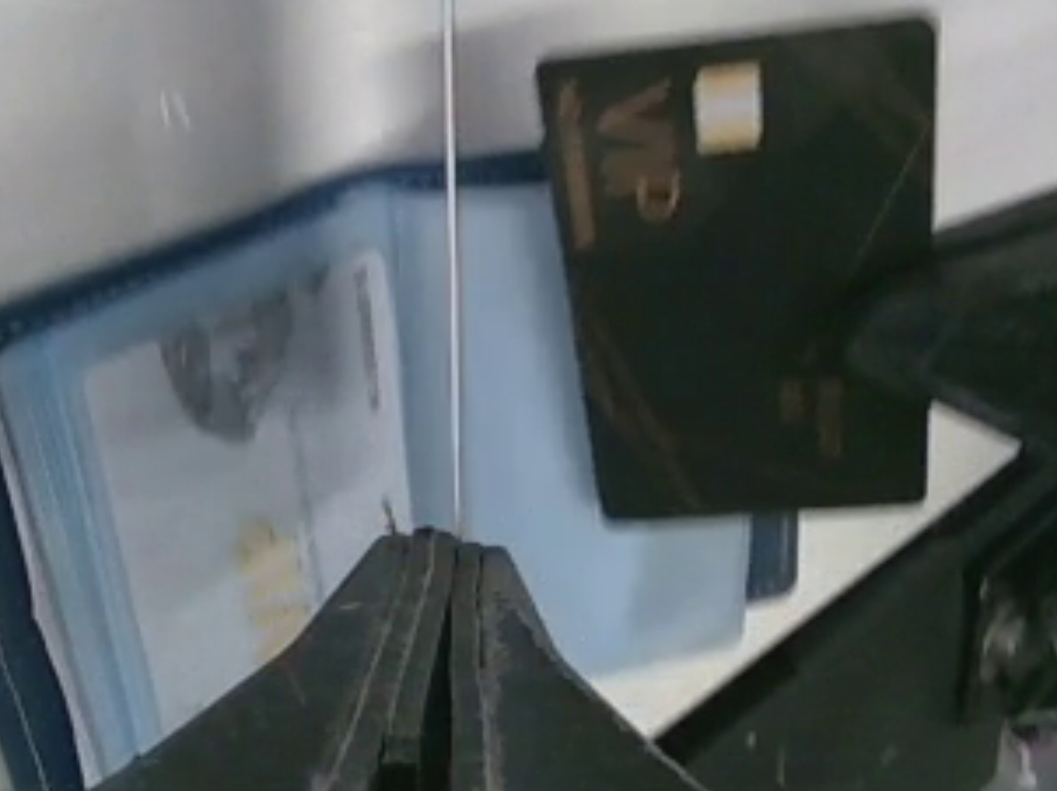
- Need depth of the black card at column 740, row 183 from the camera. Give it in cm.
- It's about 19.6 centimetres away.
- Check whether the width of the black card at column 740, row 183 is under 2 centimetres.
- Nope.
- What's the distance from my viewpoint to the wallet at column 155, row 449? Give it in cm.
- I'd say 20.0 centimetres.
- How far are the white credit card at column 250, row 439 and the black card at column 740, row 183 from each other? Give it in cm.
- About 8.2 centimetres apart.
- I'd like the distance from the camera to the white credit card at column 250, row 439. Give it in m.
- The depth is 0.210 metres.
